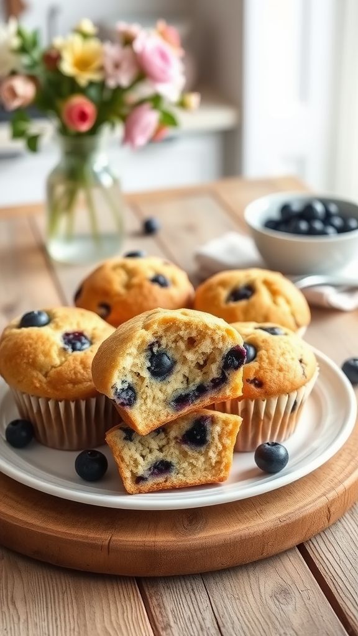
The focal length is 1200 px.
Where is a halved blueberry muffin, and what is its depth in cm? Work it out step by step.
Position in the image: (168, 366)
Endpoints: (94, 382), (243, 348)
Size in pixels = √((243 − 94)² + (382 − 348)²) = 153 px
Real size ≈ 8.1 cm
Distance from the camera = focal length × real size / size in pixels = 1200 × 8.1 / 153 = 63.5 cm
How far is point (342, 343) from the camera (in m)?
0.79
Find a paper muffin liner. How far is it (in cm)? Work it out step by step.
Position in the image: (68, 420)
Endpoints: (19, 413), (117, 423)
Size in pixels = √((117 − 19)² + (423 − 413)²) = 99 px
Real size ≈ 5.5 cm
Distance from the camera = focal length × real size / size in pixels = 1200 × 5.5 / 99 = 66.7 cm
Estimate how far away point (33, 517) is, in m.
0.63
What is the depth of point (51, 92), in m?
0.87
